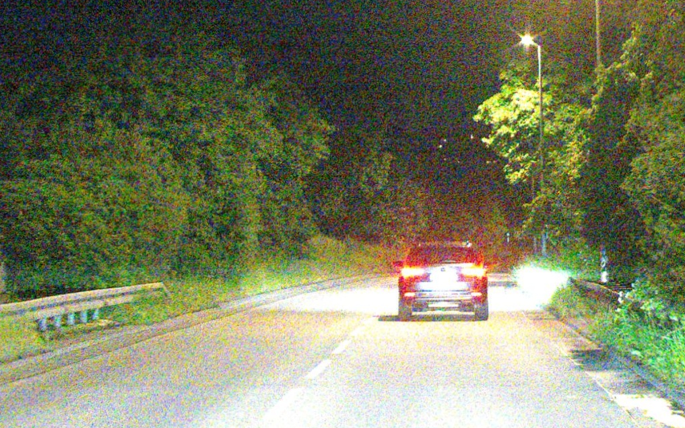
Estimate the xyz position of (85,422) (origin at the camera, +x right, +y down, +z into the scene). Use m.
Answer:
(-2.22, 1.80, 20.12)

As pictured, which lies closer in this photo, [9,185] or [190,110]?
[9,185]

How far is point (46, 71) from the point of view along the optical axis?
5894cm

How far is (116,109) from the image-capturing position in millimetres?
57496

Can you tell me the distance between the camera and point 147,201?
43.0 meters

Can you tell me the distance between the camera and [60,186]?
40928 mm

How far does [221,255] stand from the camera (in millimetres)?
57297

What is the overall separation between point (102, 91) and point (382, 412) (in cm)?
2950

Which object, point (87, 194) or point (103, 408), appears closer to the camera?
point (103, 408)

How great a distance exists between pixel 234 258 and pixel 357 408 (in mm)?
36635

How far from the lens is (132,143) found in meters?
49.7

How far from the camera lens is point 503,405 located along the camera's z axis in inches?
869

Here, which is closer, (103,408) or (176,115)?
(103,408)

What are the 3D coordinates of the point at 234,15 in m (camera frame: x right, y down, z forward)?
(-3.18, -5.80, 68.38)

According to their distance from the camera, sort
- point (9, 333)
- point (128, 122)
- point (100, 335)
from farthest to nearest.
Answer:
1. point (128, 122)
2. point (100, 335)
3. point (9, 333)

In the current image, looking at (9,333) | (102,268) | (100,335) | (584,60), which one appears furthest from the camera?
(584,60)

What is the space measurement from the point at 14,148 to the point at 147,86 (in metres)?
17.7

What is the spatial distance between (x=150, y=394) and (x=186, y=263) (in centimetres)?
2653

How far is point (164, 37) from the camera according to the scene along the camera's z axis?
6018 cm

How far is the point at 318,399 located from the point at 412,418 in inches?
115

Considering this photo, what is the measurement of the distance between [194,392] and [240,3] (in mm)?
44859

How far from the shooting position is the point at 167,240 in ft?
143

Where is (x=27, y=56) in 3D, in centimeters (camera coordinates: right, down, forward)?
(-793, -395, 5875)
